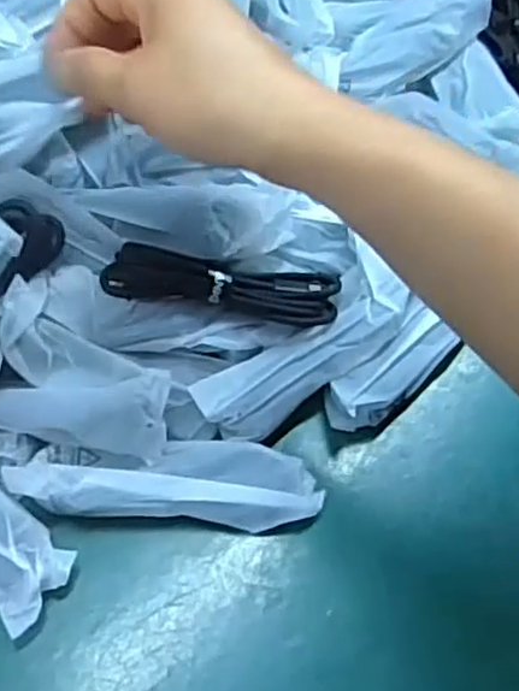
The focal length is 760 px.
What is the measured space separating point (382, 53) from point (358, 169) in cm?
26.0

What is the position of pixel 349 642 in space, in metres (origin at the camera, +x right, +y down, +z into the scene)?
(0.038, 0.126, 0.340)

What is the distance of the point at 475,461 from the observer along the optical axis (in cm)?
38.6

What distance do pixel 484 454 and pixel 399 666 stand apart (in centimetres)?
10.8

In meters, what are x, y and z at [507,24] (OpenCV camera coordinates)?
(0.183, -0.237, 0.557)

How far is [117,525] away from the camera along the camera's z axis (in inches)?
13.85

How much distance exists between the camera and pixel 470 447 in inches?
15.31

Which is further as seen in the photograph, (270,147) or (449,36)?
(449,36)

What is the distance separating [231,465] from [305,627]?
7.5 cm

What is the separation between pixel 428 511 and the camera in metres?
0.375

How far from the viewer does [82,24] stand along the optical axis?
30.1 centimetres

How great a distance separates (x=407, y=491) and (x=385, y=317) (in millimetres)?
84

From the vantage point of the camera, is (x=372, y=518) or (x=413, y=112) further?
(x=413, y=112)

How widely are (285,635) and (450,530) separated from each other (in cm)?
9.4

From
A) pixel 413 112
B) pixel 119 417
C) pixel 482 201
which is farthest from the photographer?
pixel 413 112

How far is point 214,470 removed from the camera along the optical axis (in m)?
0.349

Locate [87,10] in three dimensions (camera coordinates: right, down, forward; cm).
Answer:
(-7.0, -13.6, 29.7)

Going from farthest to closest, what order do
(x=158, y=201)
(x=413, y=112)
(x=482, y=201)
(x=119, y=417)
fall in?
1. (x=413, y=112)
2. (x=158, y=201)
3. (x=119, y=417)
4. (x=482, y=201)

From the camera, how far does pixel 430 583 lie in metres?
0.361

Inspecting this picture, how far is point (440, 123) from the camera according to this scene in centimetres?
48.2

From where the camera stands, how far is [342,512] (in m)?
0.366

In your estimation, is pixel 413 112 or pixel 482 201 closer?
pixel 482 201

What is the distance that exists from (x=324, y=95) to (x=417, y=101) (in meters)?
0.265
